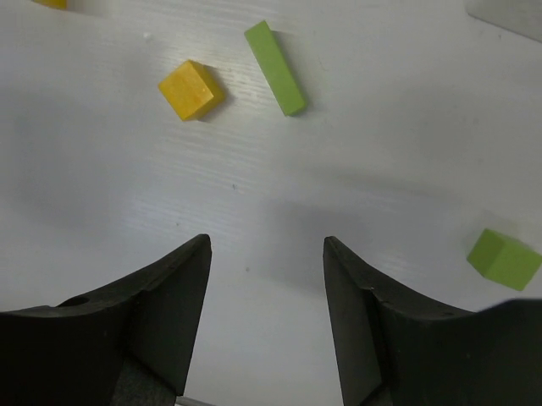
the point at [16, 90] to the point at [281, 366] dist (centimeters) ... 27.9
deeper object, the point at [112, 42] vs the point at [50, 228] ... point at [50, 228]
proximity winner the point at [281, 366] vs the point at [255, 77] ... point at [255, 77]
